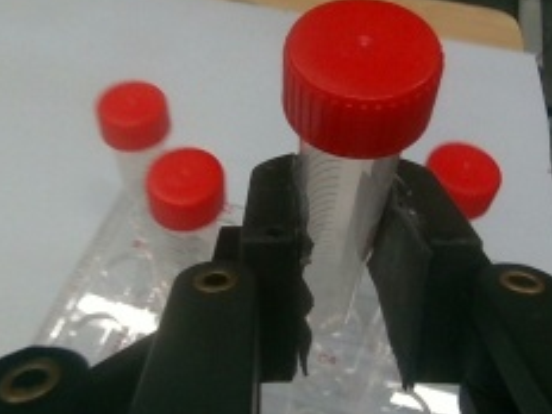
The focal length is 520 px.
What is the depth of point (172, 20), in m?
0.405
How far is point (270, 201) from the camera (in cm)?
8.3
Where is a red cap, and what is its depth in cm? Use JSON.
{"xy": [362, 48], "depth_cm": 5.4}
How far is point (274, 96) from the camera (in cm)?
35.2
